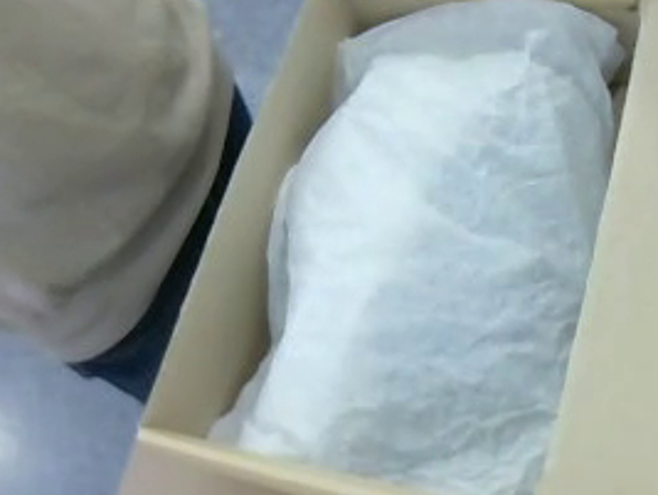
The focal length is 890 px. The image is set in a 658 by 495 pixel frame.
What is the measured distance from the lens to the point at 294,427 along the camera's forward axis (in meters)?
0.440

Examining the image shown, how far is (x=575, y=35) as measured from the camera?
0.489 m

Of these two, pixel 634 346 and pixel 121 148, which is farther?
pixel 121 148

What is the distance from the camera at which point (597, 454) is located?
37.3cm

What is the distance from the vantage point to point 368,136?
1.622 feet

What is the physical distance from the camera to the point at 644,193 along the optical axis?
16.52 inches

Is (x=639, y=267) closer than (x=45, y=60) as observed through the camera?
Yes

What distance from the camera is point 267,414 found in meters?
0.445

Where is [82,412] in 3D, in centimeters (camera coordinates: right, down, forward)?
(-47.7, 30.5, 164.3)

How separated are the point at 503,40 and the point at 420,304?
16.7 cm

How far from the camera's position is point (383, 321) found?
44.5 cm

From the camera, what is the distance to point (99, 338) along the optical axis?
64.2cm

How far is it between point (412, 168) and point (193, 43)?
0.239 m

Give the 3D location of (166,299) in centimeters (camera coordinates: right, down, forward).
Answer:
(-12.5, 3.8, 67.5)

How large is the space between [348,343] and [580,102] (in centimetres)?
18.5

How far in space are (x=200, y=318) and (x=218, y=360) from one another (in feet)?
0.106

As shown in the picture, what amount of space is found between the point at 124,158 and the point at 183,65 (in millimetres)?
86

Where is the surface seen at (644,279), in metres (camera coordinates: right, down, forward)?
(0.149, 0.014, 0.403)

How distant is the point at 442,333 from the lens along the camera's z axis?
0.437m

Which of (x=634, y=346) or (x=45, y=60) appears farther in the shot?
(x=45, y=60)

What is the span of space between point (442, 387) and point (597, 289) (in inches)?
3.72
